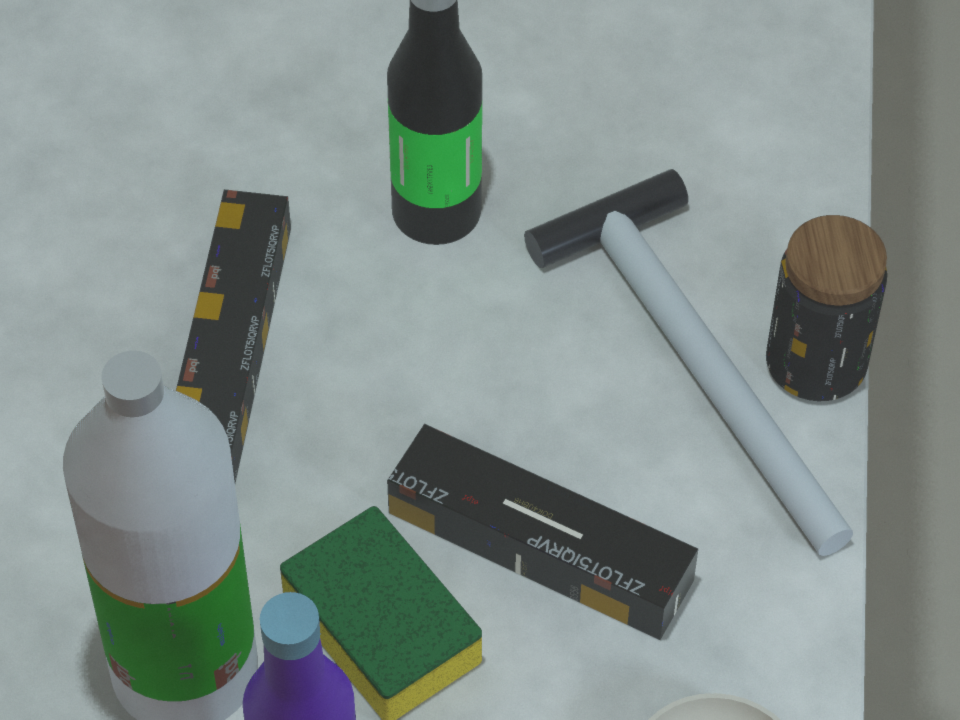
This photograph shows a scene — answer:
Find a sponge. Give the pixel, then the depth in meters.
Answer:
(384,614), 1.587 meters

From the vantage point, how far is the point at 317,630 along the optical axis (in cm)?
136.8

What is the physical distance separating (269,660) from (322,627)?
210mm

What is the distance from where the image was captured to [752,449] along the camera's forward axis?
1.678 metres

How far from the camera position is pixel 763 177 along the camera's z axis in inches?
71.70

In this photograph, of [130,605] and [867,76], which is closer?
[130,605]

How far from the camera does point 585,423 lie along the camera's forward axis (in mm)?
1709

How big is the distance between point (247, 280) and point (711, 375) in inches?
11.89

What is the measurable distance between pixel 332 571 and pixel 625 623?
180 mm

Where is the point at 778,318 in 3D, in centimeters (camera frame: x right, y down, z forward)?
(18.5, -2.6, 167.6)

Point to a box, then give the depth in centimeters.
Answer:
(236,309), 171.3 centimeters

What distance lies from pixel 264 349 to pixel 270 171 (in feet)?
0.483

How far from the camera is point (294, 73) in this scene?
1.871m

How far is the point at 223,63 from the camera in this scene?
187.6cm

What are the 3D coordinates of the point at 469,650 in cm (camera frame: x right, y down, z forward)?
(-0.6, 17.1, 158.6)

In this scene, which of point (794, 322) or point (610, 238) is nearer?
point (794, 322)

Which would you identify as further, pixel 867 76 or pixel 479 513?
pixel 867 76

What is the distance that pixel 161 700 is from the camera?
155.2 cm

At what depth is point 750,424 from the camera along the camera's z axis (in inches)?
66.16
